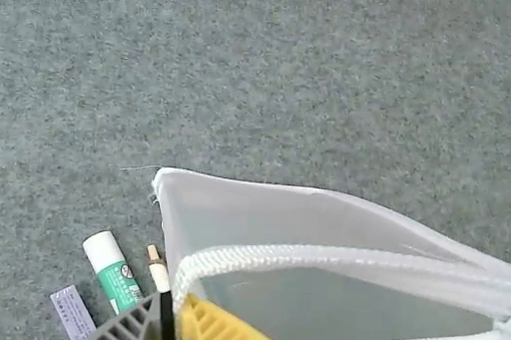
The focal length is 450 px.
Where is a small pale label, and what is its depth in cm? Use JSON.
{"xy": [73, 313], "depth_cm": 26.2}
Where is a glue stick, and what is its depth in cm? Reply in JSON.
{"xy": [114, 272], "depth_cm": 27.3}
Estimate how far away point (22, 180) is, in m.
0.29
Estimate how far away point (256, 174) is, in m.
0.34
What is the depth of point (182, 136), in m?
0.33
